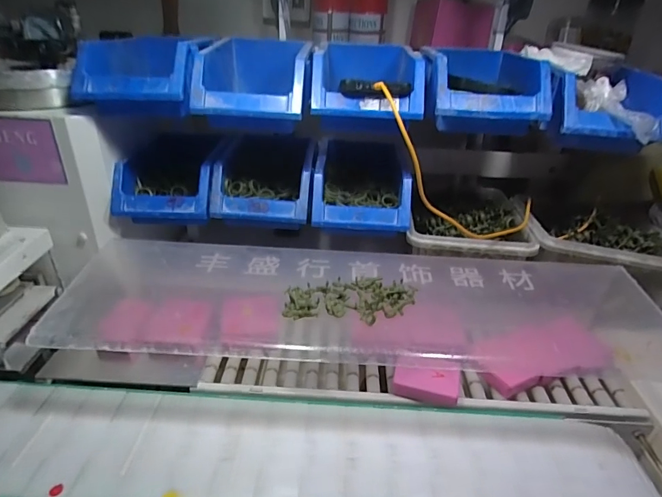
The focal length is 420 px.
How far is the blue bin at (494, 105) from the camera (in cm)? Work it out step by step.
Edges: (426, 89), (552, 94)
Actual span ≈ 15.5 cm
Span in the image = √((552 − 426)² + (94 − 89)²) = 126 px
Distance from the camera = focal length × actual span / span in the image = 420 × 15.5 / 126 = 51.7 cm
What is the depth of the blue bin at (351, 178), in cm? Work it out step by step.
Edges: (312, 185), (412, 185)
Actual span ≈ 13.9 cm
Span in the image = 412 − 312 = 100 px
Distance from the camera = focal length × actual span / span in the image = 420 × 13.9 / 100 = 58.4 cm
